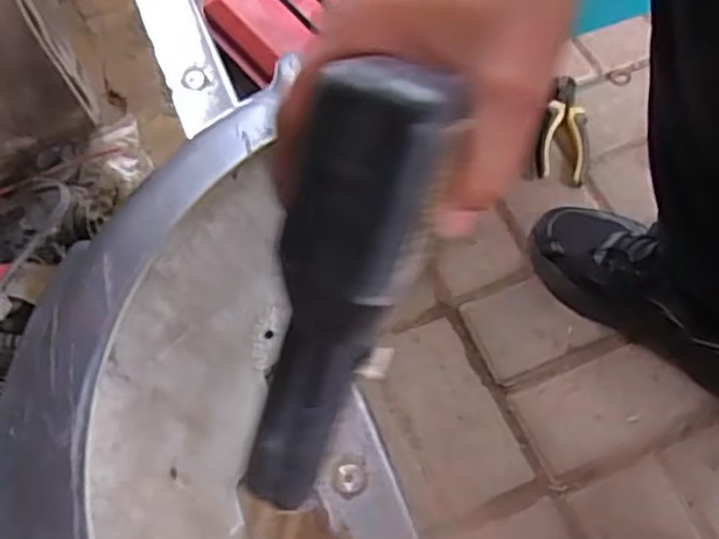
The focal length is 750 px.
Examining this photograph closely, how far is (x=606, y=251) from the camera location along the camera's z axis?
2.367 ft

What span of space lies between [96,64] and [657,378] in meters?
0.578

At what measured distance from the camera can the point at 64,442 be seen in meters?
0.309

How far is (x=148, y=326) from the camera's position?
43.7 centimetres

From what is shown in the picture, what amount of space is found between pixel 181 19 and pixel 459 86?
0.397m

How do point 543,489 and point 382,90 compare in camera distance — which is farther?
point 543,489

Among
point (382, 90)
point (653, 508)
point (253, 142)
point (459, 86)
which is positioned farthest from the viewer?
point (653, 508)

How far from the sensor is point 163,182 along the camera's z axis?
367 millimetres

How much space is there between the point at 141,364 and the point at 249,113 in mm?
159

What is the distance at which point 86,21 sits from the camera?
57.9cm

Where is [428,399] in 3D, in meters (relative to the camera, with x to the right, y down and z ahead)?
(0.068, 0.128, 0.740)

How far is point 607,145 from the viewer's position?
85.8cm

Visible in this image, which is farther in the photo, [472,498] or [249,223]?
[472,498]

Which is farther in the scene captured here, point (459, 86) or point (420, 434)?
point (420, 434)

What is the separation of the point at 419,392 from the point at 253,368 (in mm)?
338

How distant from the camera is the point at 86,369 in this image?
1.045ft

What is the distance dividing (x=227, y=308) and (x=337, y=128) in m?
0.260

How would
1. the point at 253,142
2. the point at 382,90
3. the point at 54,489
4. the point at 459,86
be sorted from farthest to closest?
the point at 253,142
the point at 54,489
the point at 459,86
the point at 382,90

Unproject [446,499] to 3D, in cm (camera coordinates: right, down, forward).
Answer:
(8.0, 21.1, 69.1)

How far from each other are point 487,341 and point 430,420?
0.100 metres

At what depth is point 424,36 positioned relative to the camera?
9.30 inches

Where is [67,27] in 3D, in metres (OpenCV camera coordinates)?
(-0.223, -0.185, 0.570)

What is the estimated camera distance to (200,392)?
0.430 m
